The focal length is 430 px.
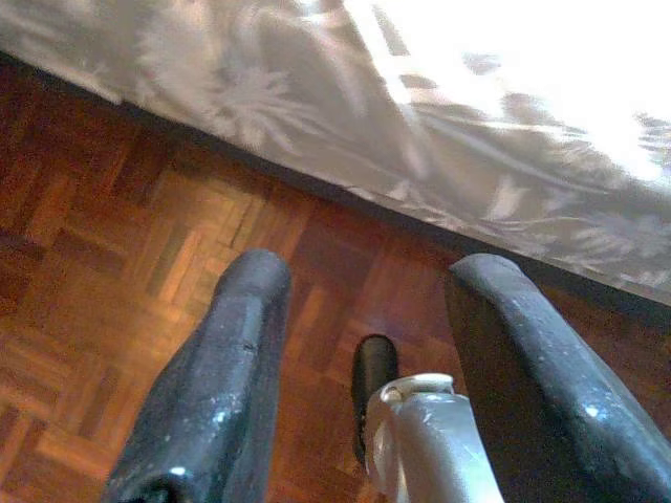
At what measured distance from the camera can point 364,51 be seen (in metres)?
0.29

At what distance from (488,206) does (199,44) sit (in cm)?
27.5

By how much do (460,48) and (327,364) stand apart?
20.76 inches

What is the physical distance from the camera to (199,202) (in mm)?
722

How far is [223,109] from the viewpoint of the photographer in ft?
1.33

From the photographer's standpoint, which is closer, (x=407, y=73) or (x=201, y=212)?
(x=407, y=73)

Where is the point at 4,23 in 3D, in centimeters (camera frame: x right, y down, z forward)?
(-34.1, -23.5, 43.1)

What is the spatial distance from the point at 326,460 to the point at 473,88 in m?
0.60

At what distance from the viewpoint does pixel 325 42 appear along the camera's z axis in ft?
0.97

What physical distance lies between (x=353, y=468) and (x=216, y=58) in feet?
2.03

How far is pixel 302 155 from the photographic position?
424mm

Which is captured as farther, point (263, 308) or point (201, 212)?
point (201, 212)

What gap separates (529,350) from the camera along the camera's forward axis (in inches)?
2.58

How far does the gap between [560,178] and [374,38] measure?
16.7 cm

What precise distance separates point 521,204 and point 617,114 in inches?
3.85

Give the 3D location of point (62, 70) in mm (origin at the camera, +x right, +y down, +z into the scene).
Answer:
(-324, -215, 494)

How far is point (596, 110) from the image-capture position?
0.28 metres

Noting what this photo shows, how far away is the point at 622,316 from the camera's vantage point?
2.197 feet

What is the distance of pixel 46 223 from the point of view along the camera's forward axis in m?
0.74

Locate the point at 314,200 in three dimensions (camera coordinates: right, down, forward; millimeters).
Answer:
(-40, -87, 711)

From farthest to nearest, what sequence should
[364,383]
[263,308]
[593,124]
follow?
[364,383] → [593,124] → [263,308]

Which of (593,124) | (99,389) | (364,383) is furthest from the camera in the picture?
(99,389)
